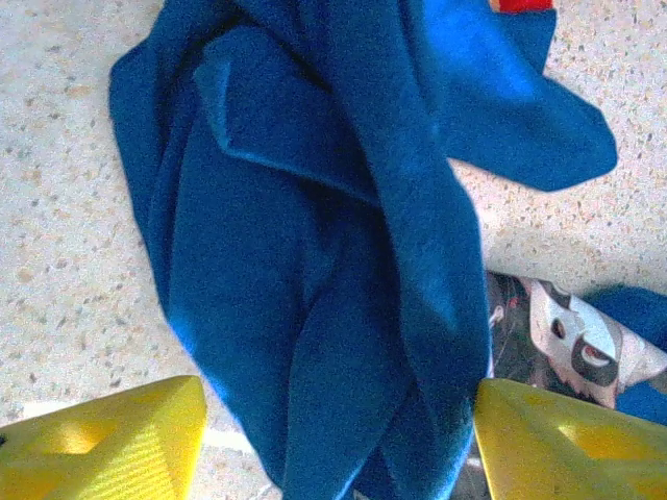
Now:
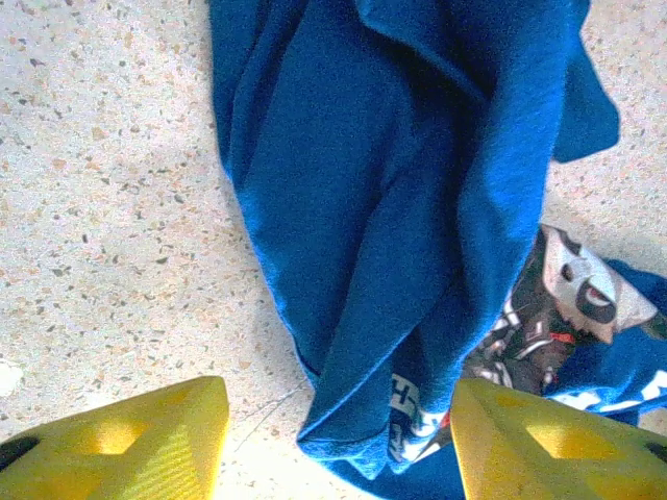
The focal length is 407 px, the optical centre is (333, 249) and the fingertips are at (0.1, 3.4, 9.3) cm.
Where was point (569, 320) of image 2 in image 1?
[567, 381]
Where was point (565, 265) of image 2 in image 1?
[555, 319]
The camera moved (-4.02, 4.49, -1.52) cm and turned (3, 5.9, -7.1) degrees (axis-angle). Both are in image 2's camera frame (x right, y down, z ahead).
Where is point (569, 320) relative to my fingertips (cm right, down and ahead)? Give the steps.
In image 1: (567, 381)
Lens distortion: small
With the camera's turn undone = (567, 381) rotated by (-3, -5.9, 7.1) degrees = (500, 422)
Disparity in y = 422 - 320 = 102 px
Pixels from centre = 422 - 249 = 173 px
Depth = (focal length × move down - pixels from centre × move ahead) / disparity = (407 × 4.49 - 173 × (-1.52)) / 102 = (1827.43 - (-262.96)) / 102 = 2090.39 / 102 = 20.5 cm
Right of the camera = (x - centre x) × depth / focal length = (569 - 333) × 20.5 / 407 = 11.9 cm
Down from the camera = (y - centre y) × depth / focal length = (320 - 249) × 20.5 / 407 = 3.6 cm
From the fingertips = (right, down, depth) - fingertips = (11.9, 3.6, 20.5) - (0.1, 3.4, 9.3) = (11.8, 0.2, 11.2) cm
If I closed now, would that point be between the fingertips? no
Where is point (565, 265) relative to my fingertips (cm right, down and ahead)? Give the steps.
In image 1: (555, 319)
Lens distortion: small
With the camera's turn undone = (555, 319) rotated by (-3, -5.9, 7.1) degrees = (495, 361)
Disparity in y = 361 - 265 = 96 px
Pixels from centre = 361 - 249 = 112 px
Depth = (focal length × move down - pixels from centre × move ahead) / disparity = (407 × 4.49 - 112 × (-1.52)) / 96 = (1827.43 - (-170.24)) / 96 = 1997.67 / 96 = 20.8 cm
Right of the camera = (x - centre x) × depth / focal length = (565 - 333) × 20.8 / 407 = 11.9 cm
Down from the camera = (y - centre y) × depth / focal length = (265 - 249) × 20.8 / 407 = 0.8 cm
From the fingertips = (right, down, depth) - fingertips = (11.9, 0.8, 20.8) - (0.1, 3.4, 9.3) = (11.8, -2.6, 11.5) cm
If I closed now, would that point be between the fingertips? no
